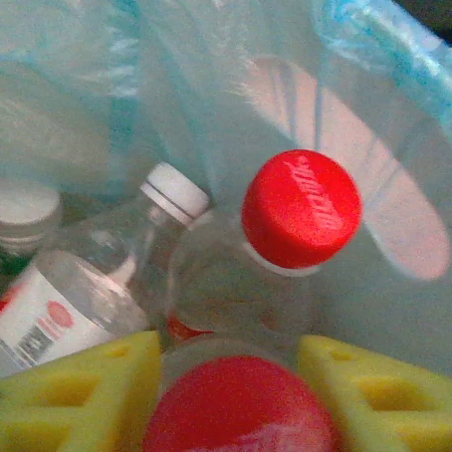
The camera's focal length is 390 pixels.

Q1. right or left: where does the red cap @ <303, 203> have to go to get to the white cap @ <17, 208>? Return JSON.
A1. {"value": "left"}

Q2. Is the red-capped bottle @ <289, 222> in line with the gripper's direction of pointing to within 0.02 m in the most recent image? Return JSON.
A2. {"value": false}

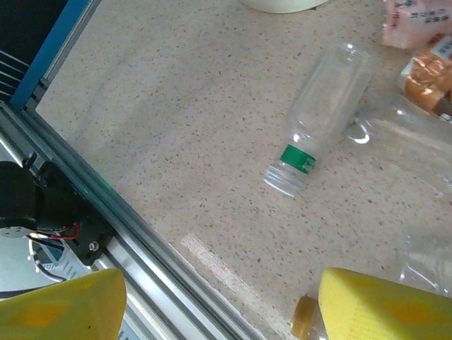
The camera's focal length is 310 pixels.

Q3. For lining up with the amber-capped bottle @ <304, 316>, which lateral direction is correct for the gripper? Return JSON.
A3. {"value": "right"}

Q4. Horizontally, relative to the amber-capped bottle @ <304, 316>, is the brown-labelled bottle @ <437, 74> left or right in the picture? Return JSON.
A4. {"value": "right"}

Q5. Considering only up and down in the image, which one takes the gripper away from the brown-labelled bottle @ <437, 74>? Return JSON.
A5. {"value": "down"}

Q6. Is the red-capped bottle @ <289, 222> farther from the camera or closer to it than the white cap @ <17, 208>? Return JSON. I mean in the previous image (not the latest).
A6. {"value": "closer"}

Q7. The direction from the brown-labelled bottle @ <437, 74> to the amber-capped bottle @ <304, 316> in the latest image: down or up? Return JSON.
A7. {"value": "down"}

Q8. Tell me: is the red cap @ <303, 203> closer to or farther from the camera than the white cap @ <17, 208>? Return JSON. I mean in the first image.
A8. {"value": "closer"}

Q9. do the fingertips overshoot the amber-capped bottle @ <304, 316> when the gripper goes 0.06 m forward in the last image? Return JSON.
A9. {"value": false}

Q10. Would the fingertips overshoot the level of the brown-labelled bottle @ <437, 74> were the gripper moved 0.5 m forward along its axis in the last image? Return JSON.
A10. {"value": true}

